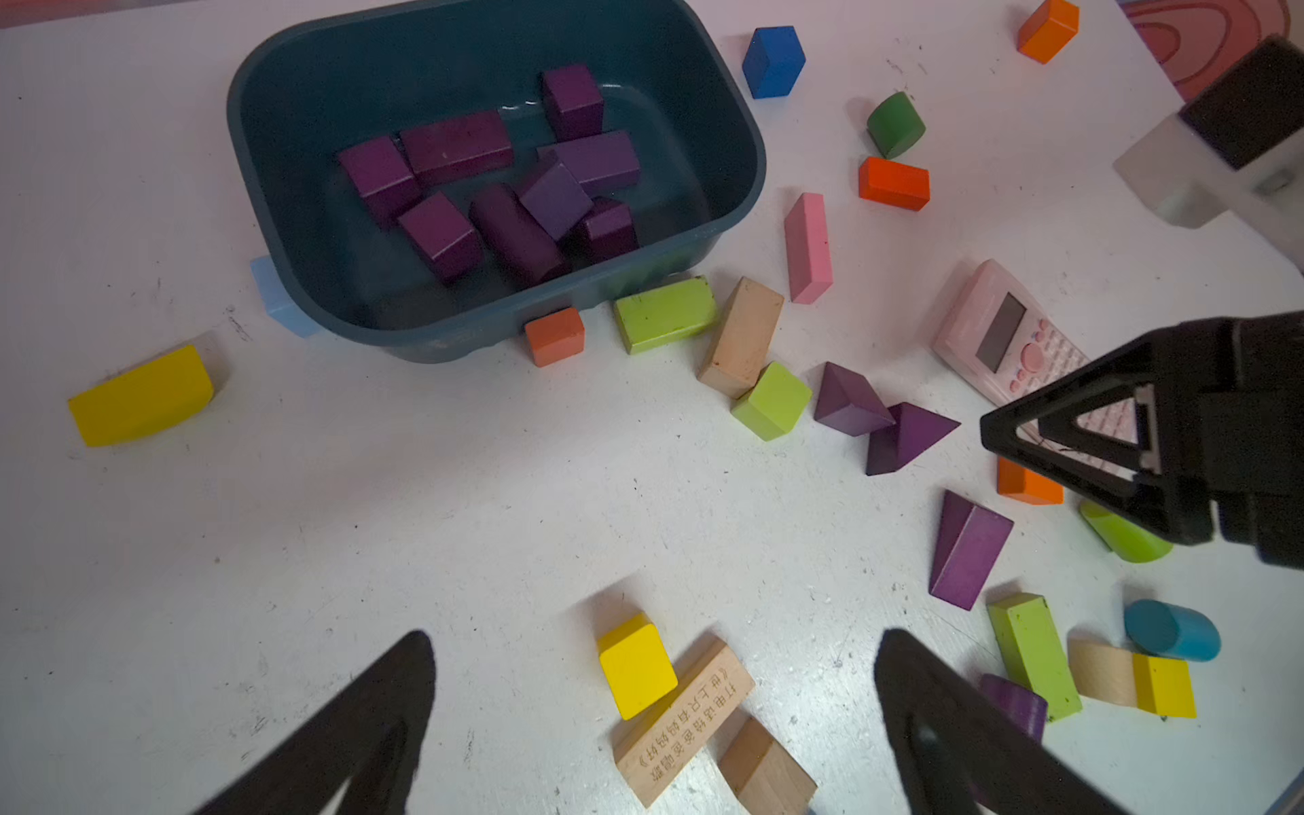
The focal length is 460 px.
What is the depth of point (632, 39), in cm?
28.8
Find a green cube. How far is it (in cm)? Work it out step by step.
Location: (771, 405)
Edges: (754, 387), (797, 422)
Size in the image = √((797 - 754)² + (422 - 387)²) = 55 px
Physical size ≈ 3.0 cm
Depth = focal length · physical size / size in the image = 460 · 3.0 / 55 = 25.1 cm
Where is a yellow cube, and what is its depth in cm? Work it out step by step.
Location: (631, 652)
Edges: (606, 679), (665, 652)
Size in the image = √((665 - 606)² + (679 - 652)²) = 65 px
Physical size ≈ 2.9 cm
Depth = focal length · physical size / size in the image = 460 · 2.9 / 65 = 20.5 cm
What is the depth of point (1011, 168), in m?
0.371
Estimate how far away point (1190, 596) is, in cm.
30.8
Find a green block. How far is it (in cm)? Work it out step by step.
Location: (1034, 657)
Edges: (1006, 668), (1062, 648)
Size in the image = √((1062 - 1006)² + (668 - 648)²) = 59 px
Physical size ≈ 3.4 cm
Depth = focal length · physical size / size in the image = 460 · 3.4 / 59 = 26.5 cm
